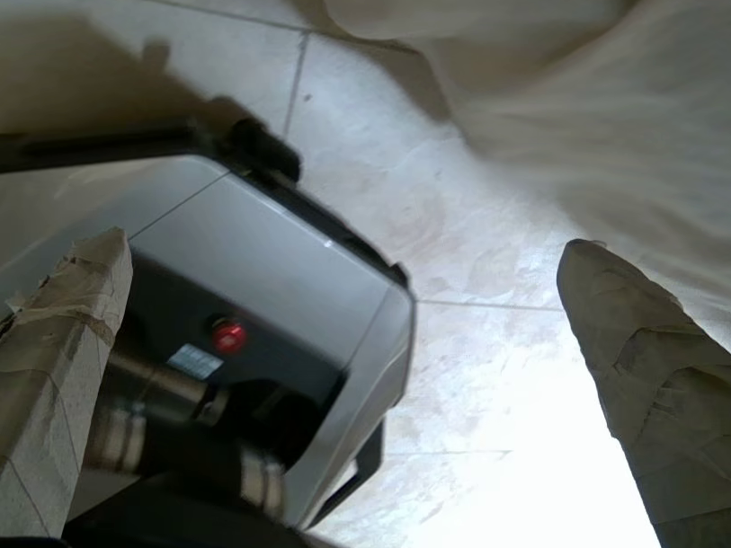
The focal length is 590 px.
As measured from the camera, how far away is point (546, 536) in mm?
1340

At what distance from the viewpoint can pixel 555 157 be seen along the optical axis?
0.37 meters

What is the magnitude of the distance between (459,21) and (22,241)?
331mm

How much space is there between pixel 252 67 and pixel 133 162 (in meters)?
0.27

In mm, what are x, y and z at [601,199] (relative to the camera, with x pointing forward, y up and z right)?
(418, 50, 157)

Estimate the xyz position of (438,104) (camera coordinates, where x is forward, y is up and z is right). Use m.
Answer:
(0.694, 0.195, 0.080)

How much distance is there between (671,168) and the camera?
0.30 meters

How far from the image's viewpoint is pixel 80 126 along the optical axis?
1.927ft

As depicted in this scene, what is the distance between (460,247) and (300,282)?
0.40 meters

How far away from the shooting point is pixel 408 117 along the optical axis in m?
0.69

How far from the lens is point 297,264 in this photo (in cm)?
46.6

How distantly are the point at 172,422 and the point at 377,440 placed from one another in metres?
0.28

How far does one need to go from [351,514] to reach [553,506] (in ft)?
1.50

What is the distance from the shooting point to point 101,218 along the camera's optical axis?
398 millimetres

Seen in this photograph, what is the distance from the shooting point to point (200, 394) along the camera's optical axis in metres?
0.57

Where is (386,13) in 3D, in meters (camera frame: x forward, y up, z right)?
(0.276, 0.120, 0.008)

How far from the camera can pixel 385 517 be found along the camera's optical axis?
113.7 cm

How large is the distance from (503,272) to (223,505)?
0.59 m

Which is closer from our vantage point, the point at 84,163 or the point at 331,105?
the point at 84,163

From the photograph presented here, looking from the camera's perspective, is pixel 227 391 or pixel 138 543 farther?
pixel 227 391

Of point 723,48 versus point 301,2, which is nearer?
point 723,48

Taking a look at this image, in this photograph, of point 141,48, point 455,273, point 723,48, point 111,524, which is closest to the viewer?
point 723,48

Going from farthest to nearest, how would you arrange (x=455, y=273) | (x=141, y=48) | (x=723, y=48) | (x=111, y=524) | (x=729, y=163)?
1. (x=455, y=273)
2. (x=141, y=48)
3. (x=111, y=524)
4. (x=729, y=163)
5. (x=723, y=48)
